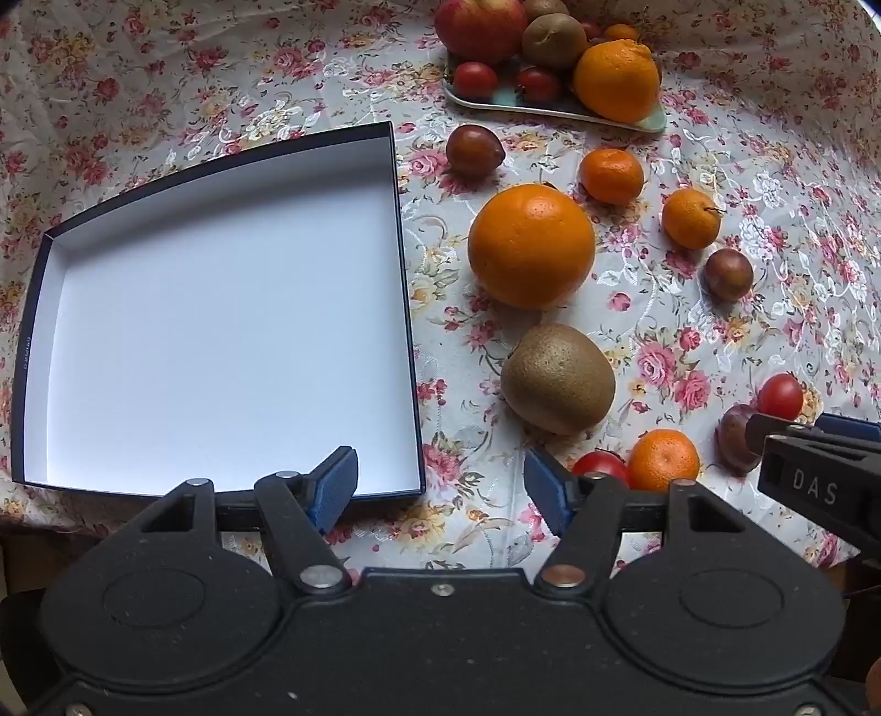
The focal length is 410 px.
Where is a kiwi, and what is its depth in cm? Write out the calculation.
Pixel: (558, 381)
Endpoints: (531, 423), (590, 339)
Apparent size = sqrt((590 - 531)^2 + (423 - 339)^2) = 103 px
True size: about 4.9 cm
Distance = focal length * true size / apparent size = 410 * 4.9 / 103 = 19.5 cm
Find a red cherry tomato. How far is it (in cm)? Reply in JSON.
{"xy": [601, 461], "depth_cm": 19.2}
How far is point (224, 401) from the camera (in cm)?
21.8
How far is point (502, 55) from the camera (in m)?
0.254
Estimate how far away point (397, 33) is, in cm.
29.7
